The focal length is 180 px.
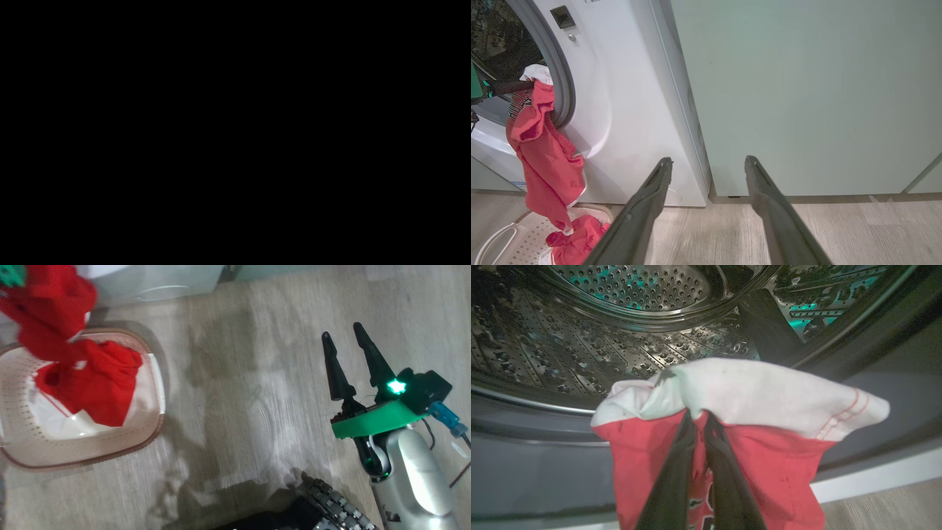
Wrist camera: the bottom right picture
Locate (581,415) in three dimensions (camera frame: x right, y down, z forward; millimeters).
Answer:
(-114, 22, 165)

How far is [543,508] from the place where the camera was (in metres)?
0.112

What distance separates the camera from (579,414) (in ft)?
0.539

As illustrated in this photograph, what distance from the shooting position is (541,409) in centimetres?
14.9

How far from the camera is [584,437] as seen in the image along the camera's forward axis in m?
0.152

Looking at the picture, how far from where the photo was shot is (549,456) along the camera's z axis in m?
0.130

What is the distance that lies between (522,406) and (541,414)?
0.014 metres

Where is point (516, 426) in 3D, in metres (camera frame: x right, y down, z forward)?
(-0.140, 0.026, 0.128)

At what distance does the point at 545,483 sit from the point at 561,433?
0.040 meters

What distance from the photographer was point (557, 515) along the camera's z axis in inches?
4.50

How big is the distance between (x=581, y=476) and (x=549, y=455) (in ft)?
0.093

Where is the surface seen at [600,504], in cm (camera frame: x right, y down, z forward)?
(-7.6, 8.2, 12.9)

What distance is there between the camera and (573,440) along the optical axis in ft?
0.481

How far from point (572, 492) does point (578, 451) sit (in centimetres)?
3.1

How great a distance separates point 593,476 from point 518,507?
0.045 m

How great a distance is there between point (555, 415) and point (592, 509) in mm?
85

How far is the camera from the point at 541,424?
0.141 m

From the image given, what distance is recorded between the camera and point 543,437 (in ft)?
0.446
